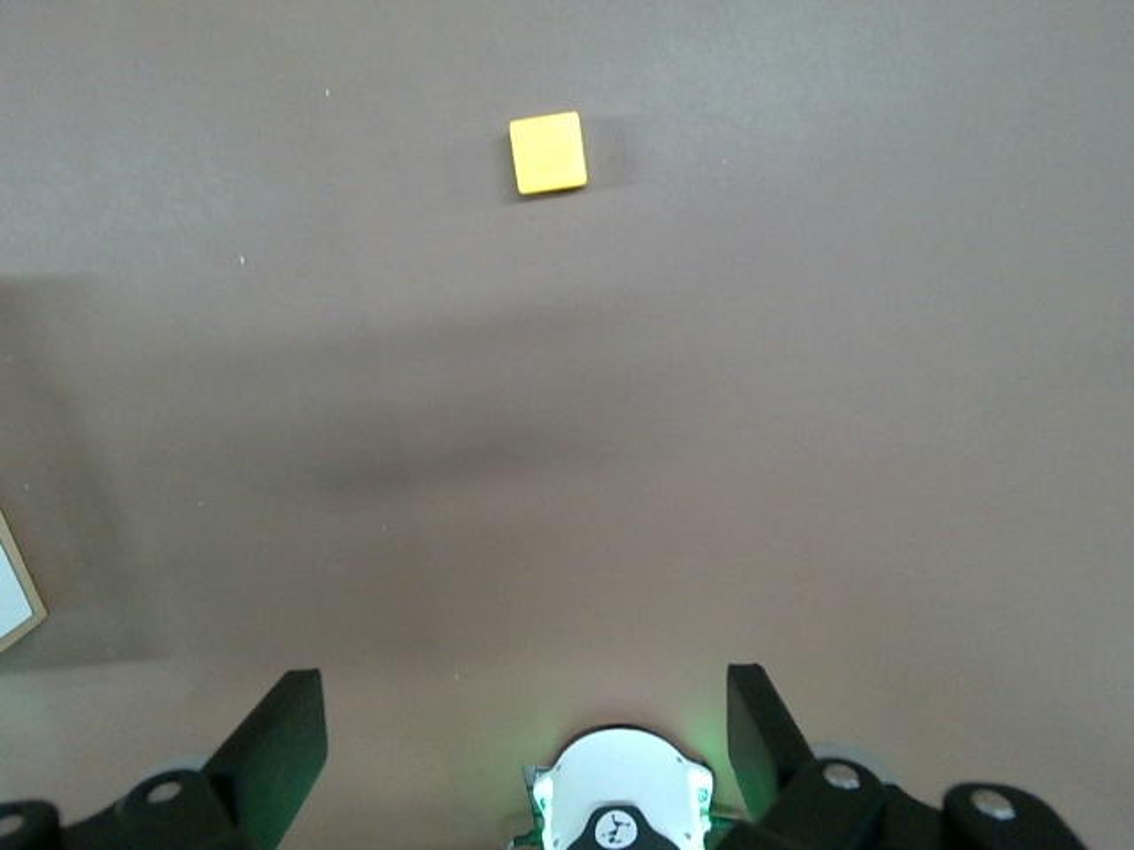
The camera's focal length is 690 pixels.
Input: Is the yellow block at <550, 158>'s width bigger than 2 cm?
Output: yes
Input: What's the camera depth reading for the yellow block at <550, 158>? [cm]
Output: 49.1 cm
